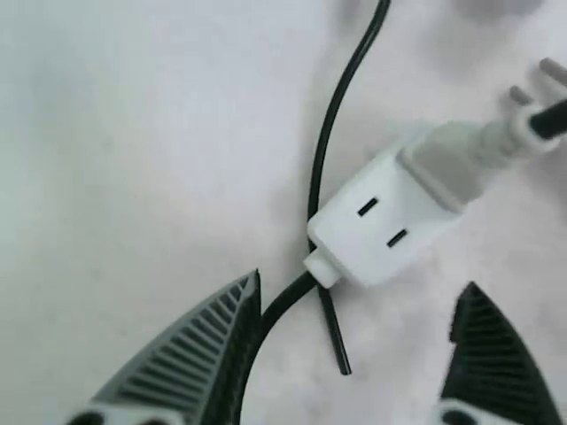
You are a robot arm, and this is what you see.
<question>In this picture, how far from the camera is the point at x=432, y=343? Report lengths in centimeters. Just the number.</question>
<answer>13.5</answer>
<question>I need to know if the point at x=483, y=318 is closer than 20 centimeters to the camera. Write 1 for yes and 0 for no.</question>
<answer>1</answer>
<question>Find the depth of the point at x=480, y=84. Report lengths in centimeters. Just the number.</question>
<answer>12.7</answer>
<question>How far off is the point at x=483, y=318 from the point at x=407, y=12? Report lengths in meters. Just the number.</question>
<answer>0.096</answer>
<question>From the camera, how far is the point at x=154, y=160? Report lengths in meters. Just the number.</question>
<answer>0.147</answer>
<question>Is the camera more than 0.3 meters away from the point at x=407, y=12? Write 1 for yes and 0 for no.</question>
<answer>0</answer>
